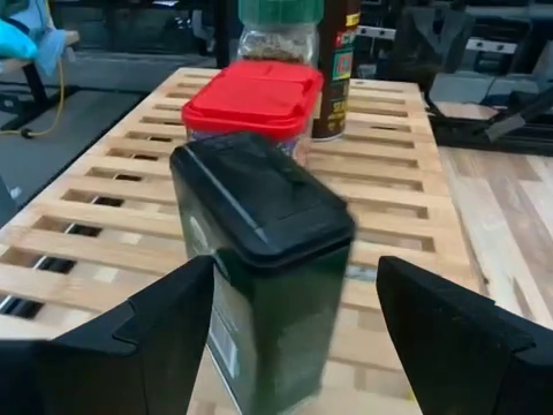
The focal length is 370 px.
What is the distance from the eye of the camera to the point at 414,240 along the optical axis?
215 millimetres

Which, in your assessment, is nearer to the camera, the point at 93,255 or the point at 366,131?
the point at 93,255

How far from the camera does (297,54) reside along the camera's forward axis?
0.655 feet

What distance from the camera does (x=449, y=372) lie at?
72 millimetres

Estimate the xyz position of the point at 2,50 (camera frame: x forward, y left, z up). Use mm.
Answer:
(960, 742, 427)

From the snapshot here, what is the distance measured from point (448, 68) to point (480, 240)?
8.21 inches

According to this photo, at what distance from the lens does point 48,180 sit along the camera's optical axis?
1823 mm

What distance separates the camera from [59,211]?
0.712 ft

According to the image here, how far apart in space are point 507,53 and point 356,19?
0.838ft

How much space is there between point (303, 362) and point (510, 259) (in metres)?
0.405

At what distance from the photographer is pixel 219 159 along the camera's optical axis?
12.0cm

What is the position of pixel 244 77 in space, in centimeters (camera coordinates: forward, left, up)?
(16.4, 1.4, 5.7)

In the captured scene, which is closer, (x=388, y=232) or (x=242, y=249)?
(x=242, y=249)

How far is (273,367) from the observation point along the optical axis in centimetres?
11.6

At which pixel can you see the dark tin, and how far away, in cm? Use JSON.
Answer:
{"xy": [260, 219], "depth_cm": 10.0}

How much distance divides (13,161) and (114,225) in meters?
2.257

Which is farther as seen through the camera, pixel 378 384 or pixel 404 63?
pixel 404 63

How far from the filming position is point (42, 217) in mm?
213
